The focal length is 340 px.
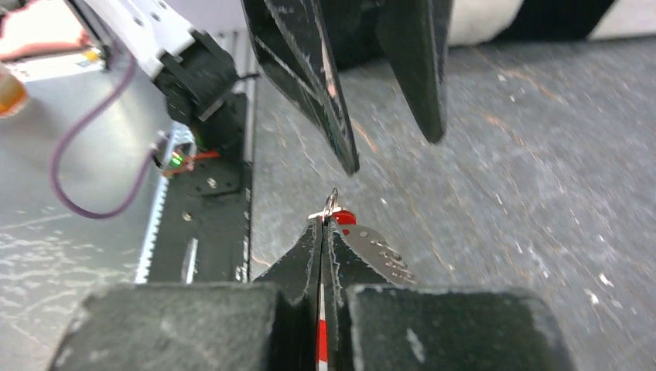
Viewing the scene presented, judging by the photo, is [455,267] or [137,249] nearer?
[455,267]

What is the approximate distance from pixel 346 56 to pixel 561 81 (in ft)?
1.043

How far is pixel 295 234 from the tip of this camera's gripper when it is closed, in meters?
0.243

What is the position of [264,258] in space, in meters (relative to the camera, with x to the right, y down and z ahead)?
(-0.069, 0.080, 0.373)

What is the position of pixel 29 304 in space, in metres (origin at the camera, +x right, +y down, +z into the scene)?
(-0.329, 0.131, 0.369)

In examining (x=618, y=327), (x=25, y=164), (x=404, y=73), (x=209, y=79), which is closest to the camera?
(x=404, y=73)

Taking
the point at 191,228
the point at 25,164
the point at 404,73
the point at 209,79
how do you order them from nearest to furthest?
the point at 404,73
the point at 209,79
the point at 191,228
the point at 25,164

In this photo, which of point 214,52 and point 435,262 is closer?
point 435,262

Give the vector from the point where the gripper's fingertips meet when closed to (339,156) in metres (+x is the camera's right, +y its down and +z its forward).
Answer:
(0.007, -0.031, 0.005)

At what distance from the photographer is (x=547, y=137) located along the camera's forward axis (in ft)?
1.397

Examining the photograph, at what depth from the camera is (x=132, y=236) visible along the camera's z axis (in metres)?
0.407

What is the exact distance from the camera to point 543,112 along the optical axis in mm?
452

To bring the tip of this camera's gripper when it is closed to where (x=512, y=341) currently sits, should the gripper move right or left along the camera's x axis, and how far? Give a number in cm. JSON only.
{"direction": "right", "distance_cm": 1.8}

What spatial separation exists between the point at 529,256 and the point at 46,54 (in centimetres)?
94.2

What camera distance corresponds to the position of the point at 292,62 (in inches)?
6.23

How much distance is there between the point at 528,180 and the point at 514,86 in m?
0.174

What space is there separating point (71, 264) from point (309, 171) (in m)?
0.306

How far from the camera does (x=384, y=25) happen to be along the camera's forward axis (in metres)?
0.173

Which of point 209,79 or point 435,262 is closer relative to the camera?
point 435,262

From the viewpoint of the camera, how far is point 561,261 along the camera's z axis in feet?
1.093

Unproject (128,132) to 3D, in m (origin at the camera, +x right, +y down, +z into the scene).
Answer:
(-0.314, -0.086, 0.526)

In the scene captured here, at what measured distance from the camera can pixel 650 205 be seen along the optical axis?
356mm

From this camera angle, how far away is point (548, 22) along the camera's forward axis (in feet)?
1.607

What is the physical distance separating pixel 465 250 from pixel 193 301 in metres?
0.362

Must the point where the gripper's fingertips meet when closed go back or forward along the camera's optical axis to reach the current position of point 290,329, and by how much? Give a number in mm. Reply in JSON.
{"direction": "back", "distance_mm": 103}

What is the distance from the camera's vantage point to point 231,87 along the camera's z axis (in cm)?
40.1

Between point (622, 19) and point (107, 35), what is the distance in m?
0.873
